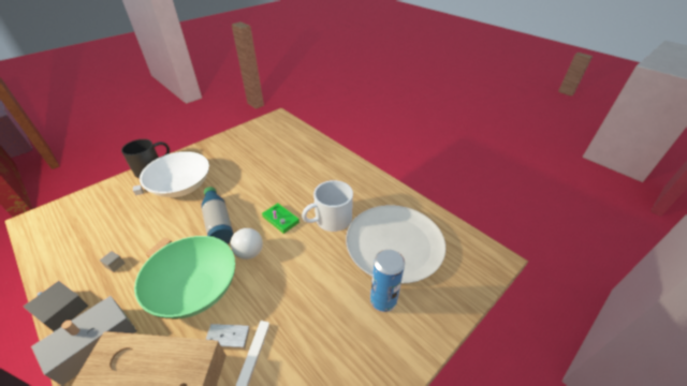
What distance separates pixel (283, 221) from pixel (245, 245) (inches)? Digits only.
5
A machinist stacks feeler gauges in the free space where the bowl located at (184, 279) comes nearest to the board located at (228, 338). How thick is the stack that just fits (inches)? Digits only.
1
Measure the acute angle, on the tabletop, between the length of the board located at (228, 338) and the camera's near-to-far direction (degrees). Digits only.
87
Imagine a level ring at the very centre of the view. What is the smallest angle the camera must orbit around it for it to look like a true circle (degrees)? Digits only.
47
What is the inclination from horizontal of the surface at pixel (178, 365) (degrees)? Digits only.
0
